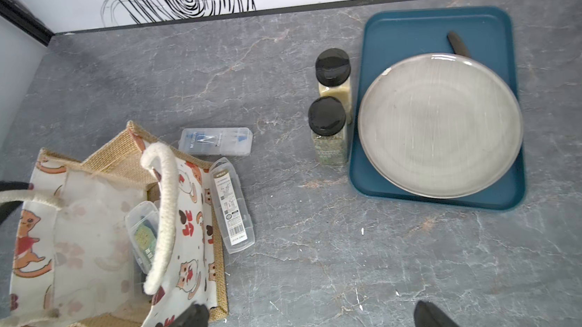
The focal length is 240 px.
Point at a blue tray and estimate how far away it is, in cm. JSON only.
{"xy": [403, 34], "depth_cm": 39.1}
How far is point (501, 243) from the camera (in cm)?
29.1
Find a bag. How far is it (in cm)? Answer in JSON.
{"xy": [77, 254], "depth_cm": 28.1}
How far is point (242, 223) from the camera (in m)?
0.346
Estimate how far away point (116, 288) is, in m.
0.310
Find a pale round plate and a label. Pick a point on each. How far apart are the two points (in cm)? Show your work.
Pale round plate: at (440, 124), depth ≈ 33.3 cm
Label: at (221, 178), depth ≈ 37.8 cm
Offset in the image plane ≈ 33.5 cm
Depth offset = 37.8 - 33.3 = 4.5 cm
Total distance = sqrt(offset in the image plane^2 + depth offset^2) = sqrt(33.5^2 + 4.5^2) = 33.8 cm
